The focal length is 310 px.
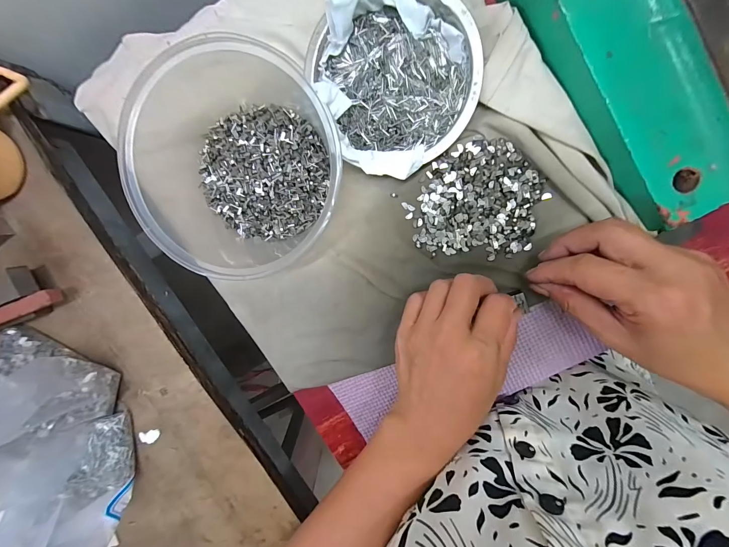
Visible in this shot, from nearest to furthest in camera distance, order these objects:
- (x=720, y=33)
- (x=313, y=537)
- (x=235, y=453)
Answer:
(x=720, y=33) → (x=313, y=537) → (x=235, y=453)

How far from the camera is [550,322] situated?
262 millimetres

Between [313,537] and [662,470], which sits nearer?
[662,470]

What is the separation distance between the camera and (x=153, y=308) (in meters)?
0.270

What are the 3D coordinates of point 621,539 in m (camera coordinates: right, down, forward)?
(0.127, 0.131, 0.155)

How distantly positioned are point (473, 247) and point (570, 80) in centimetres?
12.5

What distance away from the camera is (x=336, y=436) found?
310mm

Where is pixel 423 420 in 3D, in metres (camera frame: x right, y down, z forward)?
(0.040, 0.100, 0.213)

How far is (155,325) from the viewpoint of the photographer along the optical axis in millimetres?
265

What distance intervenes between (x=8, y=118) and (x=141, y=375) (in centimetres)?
22.6

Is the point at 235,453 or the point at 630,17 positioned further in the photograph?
the point at 235,453

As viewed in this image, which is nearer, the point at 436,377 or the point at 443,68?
the point at 436,377

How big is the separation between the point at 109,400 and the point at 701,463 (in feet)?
1.367

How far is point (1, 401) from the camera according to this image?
0.688 feet

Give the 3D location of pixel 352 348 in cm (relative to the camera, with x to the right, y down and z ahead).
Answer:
(-1.0, 6.8, 28.1)

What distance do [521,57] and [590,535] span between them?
279 mm

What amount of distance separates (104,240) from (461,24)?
31.8cm

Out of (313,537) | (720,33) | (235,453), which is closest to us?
(720,33)

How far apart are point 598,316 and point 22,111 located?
456 mm

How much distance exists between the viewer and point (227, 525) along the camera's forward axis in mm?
295

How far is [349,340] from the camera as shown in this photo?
0.915 ft

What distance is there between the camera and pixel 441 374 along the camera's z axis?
0.201 m

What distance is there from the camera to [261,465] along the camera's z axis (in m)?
0.284
